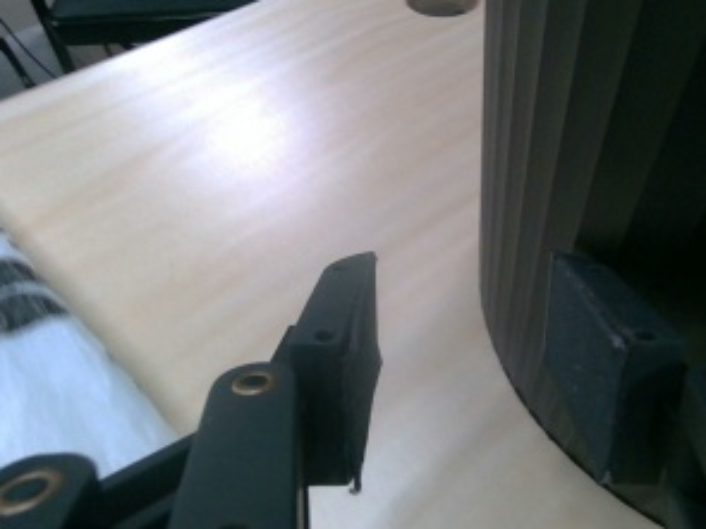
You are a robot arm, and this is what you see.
Estimate how far from the lens the surface at (427, 455) is. Give it in cm. No need to be exact. Answer: 17 centimetres, roughly.
The cloth at (13, 372) nearer to the lens than the surface at (173, 266)? Write 1 for yes and 0 for no. Answer: 1
Distance of the bucket at (683, 120) from the lens? Give it in cm. No need to be exact. Answer: Its depth is about 7 centimetres.
What's the distance from my viewpoint to the surface at (678, 73)? Give it in cm. No need to be exact. Answer: Looks like 6 centimetres.
The surface at (147, 511) and the surface at (183, 307): which is further from the camera? Answer: It would be the surface at (183, 307).
What's the depth to the surface at (616, 470)? Give it in cm. No need to be exact. Answer: The surface at (616, 470) sits about 7 centimetres away.
